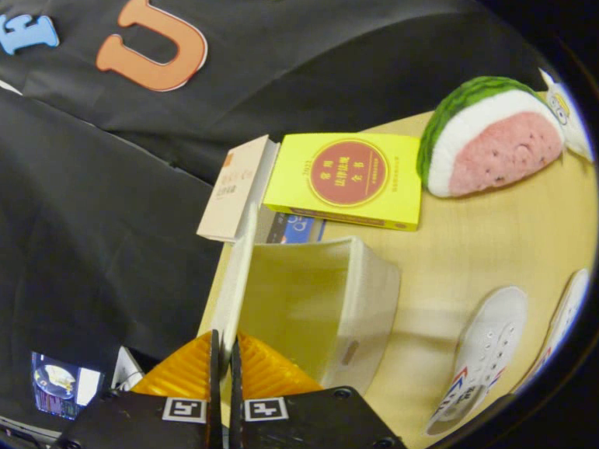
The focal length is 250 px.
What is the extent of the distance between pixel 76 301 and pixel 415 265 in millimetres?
1089

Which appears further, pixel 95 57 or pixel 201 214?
pixel 201 214

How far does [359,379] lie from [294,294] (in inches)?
8.00

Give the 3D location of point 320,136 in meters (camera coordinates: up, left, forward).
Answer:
(0.187, -0.048, 0.446)

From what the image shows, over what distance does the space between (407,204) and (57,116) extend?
111.2 cm

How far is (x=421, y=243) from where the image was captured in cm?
35.6

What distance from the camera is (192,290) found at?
36.98 inches

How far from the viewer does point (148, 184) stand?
0.784m

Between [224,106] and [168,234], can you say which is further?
[168,234]

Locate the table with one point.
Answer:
(472, 248)

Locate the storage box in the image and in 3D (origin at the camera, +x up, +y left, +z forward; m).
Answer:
[348,303], at (-0.084, -0.050, 0.225)

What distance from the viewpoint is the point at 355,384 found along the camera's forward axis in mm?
235

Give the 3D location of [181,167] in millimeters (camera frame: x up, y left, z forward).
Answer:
(249, 429, 836)

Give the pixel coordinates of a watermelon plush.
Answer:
(492, 136)

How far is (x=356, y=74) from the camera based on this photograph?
430mm

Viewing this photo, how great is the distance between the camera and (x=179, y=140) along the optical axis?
27.55 inches

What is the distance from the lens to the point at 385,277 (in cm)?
28.8

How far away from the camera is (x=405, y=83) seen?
1.366 ft

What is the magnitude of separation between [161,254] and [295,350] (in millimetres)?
726

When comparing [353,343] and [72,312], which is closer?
[353,343]
